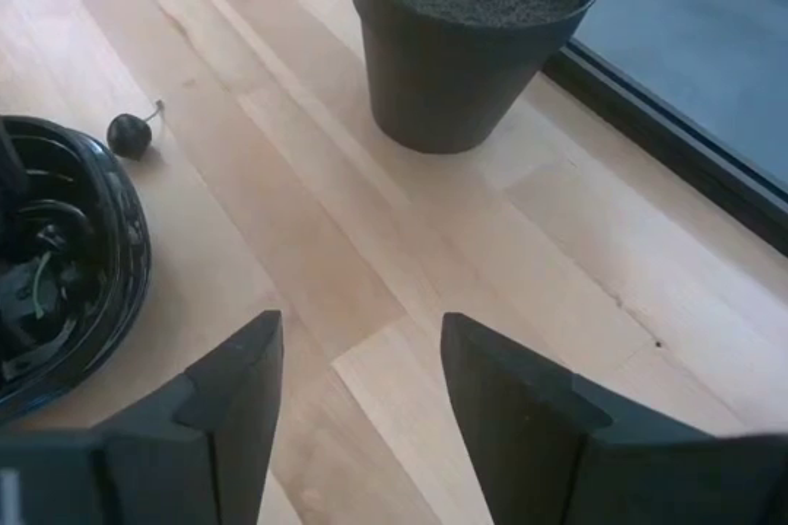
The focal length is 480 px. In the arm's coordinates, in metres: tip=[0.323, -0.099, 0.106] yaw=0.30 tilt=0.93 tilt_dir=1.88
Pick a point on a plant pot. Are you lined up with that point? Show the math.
Plant pot: pixel (470, 66)
Where the gripper would land if lowered straight down: (353, 450)
Error right in the image ≈ 0.057 m
Error up in the image ≈ 0.153 m
Image right, in the arm's axes = (cos(yaw), sin(yaw)) = (cos(0.30), sin(0.30)) = (0.955, 0.296)
Image up, in the arm's axes = (-sin(yaw), cos(yaw)) = (-0.296, 0.955)
Move = error right * image right + error up * image up = 0.057 * (0.955, 0.296) + 0.153 * (-0.296, 0.955) = (0.009, 0.163) m
New position = tip + move = (0.323, -0.099) + (0.009, 0.163) = (0.332, 0.064) m
Distance to move = sqrt(0.009^2 + 0.163^2) = 0.163 m
Lined up (within 0.02 m)? 0.163 >= 0.02, so no
